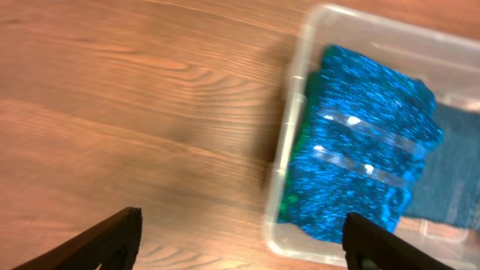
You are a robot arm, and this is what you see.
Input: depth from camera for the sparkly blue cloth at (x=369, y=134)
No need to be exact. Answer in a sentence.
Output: The z-distance from the camera to the sparkly blue cloth at (x=369, y=134) is 0.27 metres.
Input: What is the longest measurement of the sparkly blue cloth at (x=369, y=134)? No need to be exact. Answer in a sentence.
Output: The physical length of the sparkly blue cloth at (x=369, y=134) comes to roughly 0.22 metres.
